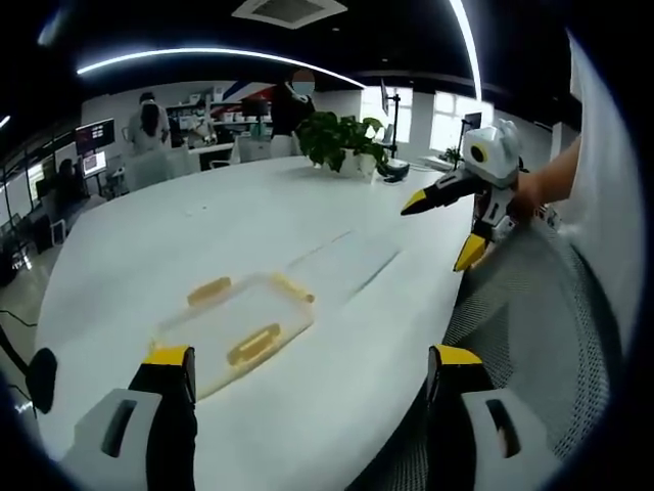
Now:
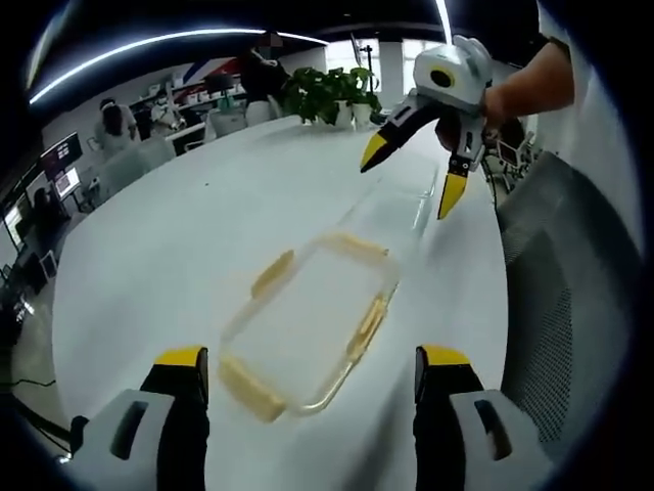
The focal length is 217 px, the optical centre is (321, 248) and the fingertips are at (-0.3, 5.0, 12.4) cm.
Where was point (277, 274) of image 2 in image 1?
[212, 293]
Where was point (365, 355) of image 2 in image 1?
[250, 374]
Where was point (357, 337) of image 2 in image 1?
[236, 351]
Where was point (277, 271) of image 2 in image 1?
[212, 291]
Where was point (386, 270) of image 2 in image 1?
[304, 313]
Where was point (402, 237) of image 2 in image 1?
[336, 289]
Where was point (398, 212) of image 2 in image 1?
[346, 266]
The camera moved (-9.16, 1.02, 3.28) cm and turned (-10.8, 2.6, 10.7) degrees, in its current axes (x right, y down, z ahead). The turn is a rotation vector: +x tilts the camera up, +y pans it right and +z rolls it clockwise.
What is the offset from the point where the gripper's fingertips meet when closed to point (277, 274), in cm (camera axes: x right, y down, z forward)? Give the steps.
In image 1: (212, 293)
Lens distortion: too large to triangulate
Depth by eye ~ 21.1 cm
Right of the camera = (x - centre x) * depth / focal length = (277 - 321) * 21.1 / 217 = -4.3 cm
Down from the camera = (y - centre y) * depth / focal length = (274 - 248) * 21.1 / 217 = 2.5 cm
From the fingertips = (right, down, depth) - fingertips = (-4.3, 2.5, 21.1) - (-0.3, 5.0, 12.4) = (-4.0, -2.5, 8.7) cm
Between the fingers? no
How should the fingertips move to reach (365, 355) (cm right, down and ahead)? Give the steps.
In image 1: (250, 374)
Lens distortion: too large to triangulate
Depth by eye ~ 15.8 cm
Right of the camera ~ 3.5 cm
Down from the camera ~ 8.7 cm
From the fingertips = (right, down, depth) - fingertips = (3.5, 8.7, 15.8) - (-0.3, 5.0, 12.4) = (3.8, 3.7, 3.4) cm
Between the fingers? no
